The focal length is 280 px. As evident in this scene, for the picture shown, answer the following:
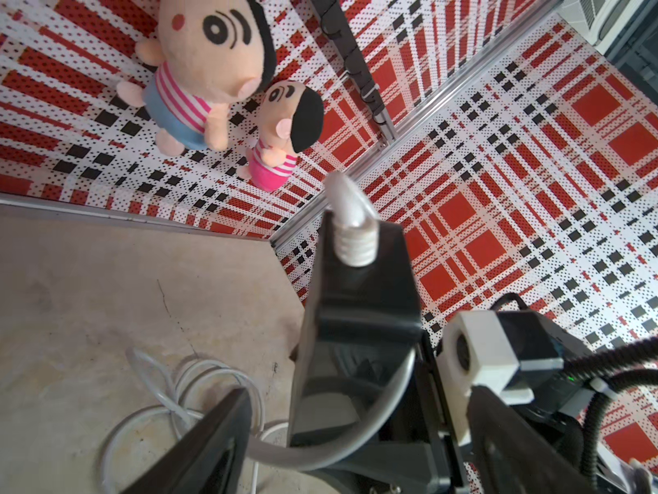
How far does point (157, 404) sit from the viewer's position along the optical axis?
383 millimetres

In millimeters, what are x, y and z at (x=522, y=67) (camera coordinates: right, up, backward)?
(488, 422, -642)

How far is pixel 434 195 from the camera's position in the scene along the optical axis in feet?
2.37

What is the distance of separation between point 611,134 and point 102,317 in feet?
3.27

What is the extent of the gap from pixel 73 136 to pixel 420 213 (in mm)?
677

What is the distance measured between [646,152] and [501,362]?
2.543ft

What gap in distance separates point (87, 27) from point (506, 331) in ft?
1.53

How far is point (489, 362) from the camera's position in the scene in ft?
0.39

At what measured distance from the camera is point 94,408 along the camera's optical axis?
337 millimetres

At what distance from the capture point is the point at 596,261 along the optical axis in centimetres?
55.9

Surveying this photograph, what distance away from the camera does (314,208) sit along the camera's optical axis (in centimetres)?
85.2

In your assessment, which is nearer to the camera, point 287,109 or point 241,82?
point 241,82

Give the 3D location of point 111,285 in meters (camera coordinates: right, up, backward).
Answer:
(-0.304, -0.051, -0.429)

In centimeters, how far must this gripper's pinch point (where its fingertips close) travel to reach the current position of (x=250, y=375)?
47.8

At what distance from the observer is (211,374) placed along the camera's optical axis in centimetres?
45.8

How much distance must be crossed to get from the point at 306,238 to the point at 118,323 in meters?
0.54

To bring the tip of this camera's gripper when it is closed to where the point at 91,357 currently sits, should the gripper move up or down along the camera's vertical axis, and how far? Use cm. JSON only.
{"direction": "down", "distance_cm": 7.2}

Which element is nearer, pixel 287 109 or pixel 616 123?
pixel 287 109

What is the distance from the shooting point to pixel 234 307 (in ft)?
1.92

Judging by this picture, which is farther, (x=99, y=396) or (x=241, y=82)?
(x=99, y=396)

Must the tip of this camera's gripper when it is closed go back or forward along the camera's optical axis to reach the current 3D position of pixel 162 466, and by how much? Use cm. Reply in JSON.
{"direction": "back", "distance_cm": 2.7}

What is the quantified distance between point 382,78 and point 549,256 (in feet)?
1.76

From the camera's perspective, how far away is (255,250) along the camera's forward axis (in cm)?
76.6

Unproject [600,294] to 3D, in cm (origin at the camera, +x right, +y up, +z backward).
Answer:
(60.3, -9.8, -55.3)

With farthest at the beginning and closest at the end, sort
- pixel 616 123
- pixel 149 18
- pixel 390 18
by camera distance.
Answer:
pixel 616 123 > pixel 390 18 > pixel 149 18

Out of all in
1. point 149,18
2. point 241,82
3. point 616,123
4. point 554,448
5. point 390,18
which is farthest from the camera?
point 616,123

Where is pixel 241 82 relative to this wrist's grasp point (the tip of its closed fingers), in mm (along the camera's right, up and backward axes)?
(-99, 207, -199)
